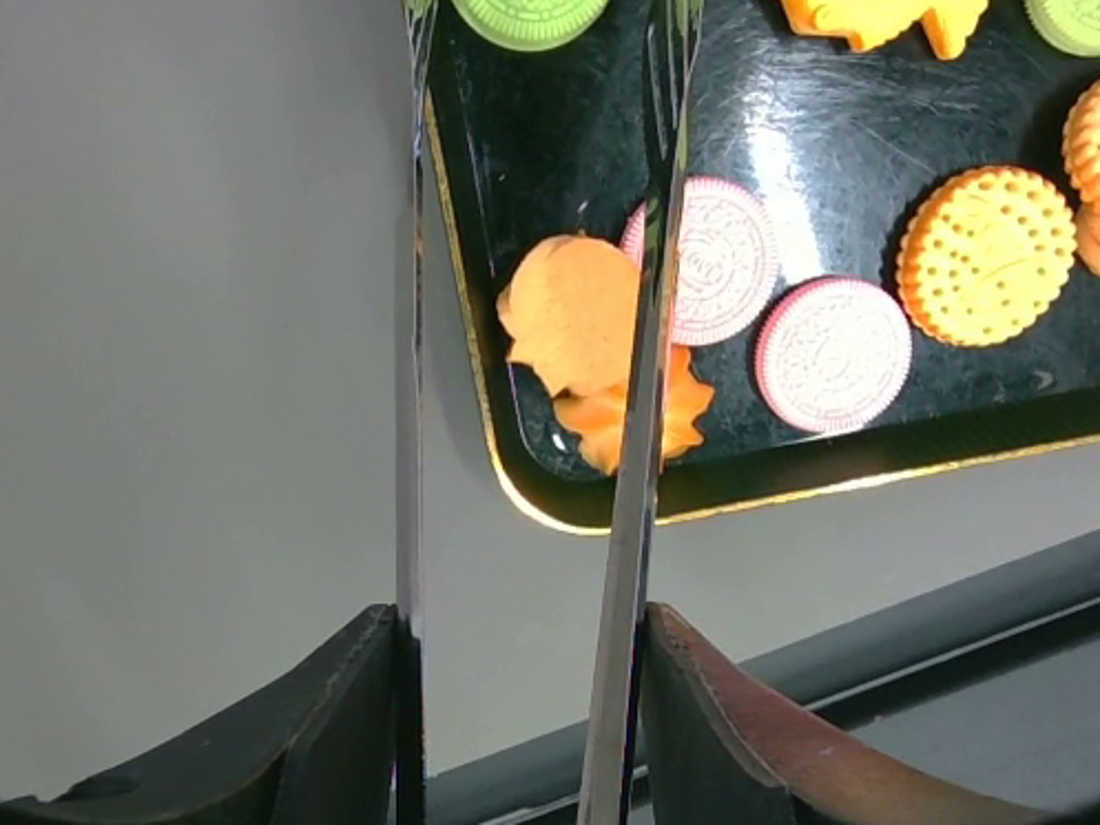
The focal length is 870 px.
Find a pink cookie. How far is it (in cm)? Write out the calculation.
Pixel: (727, 231)
Endpoints: (721, 340), (734, 184)
Apparent size = sqrt((734 - 721)**2 + (340 - 184)**2) = 157 px
True size ~ 4.1 cm
Distance from the camera = focal length * true size / apparent size = 870 * 4.1 / 157 = 22.7 cm
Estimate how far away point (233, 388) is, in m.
0.25
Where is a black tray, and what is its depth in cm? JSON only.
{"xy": [839, 136], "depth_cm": 23.3}
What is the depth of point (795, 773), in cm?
7.8
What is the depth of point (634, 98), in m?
0.23
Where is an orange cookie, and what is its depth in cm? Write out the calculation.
Pixel: (986, 248)
Endpoints: (987, 169), (987, 343)
Apparent size = 343 - 169 = 174 px
True size ~ 4.7 cm
Distance from the camera = focal length * true size / apparent size = 870 * 4.7 / 174 = 23.5 cm
